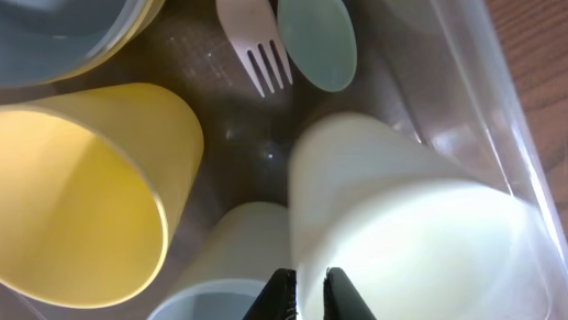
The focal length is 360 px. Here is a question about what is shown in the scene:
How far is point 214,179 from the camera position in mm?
209

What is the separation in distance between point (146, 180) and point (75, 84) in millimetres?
112

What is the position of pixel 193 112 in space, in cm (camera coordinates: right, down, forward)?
(-4.7, -2.5, 19.0)

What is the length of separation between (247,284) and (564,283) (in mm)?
218

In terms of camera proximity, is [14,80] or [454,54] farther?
[454,54]

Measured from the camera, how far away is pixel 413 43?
6.90 inches

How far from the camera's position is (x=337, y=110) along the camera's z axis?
0.622ft

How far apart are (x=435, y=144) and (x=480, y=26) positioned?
6.3 centimetres

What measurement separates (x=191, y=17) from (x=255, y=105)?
5.3 cm

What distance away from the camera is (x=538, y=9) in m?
0.166

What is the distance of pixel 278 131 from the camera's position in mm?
196

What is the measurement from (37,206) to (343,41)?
153mm

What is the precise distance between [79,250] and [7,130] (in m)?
0.053

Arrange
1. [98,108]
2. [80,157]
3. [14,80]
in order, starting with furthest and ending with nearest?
[80,157]
[14,80]
[98,108]

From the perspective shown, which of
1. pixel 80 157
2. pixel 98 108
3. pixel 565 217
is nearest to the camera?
pixel 98 108

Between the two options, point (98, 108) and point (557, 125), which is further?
point (557, 125)

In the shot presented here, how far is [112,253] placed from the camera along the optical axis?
149mm

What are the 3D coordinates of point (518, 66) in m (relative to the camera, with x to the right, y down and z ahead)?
(0.120, -0.048, 0.176)

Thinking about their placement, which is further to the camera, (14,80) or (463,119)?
(463,119)

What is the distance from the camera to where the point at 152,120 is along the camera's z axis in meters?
0.143

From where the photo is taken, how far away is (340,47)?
17.7 centimetres

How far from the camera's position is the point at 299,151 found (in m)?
0.189

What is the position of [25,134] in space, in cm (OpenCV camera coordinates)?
(-9.8, -1.0, 14.0)
